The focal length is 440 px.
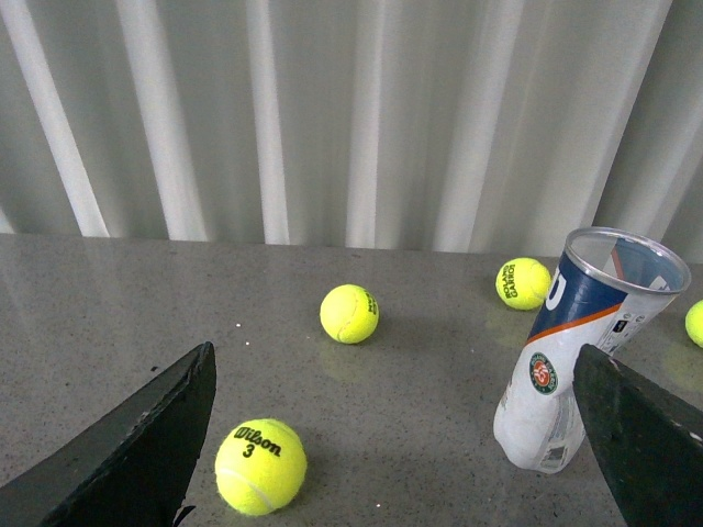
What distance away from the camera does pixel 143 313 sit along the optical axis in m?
0.544

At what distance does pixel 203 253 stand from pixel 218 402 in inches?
12.11

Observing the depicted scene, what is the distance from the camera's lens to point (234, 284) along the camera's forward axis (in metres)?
0.609

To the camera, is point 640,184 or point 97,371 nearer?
point 97,371

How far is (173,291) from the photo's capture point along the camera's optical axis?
23.16 inches

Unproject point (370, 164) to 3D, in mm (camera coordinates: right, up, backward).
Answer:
(28, 153, -633)

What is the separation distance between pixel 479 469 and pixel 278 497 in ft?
0.588

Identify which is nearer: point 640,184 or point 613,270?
point 613,270

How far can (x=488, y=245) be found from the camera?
731 mm

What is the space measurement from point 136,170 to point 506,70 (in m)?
0.556

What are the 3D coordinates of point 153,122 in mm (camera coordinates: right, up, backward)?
(-272, 203, -598)

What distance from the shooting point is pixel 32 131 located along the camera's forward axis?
638 mm

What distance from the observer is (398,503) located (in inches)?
13.88

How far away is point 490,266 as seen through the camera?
2.283 ft

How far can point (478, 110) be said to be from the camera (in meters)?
0.596

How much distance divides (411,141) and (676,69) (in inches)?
14.27

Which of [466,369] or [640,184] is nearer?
[466,369]
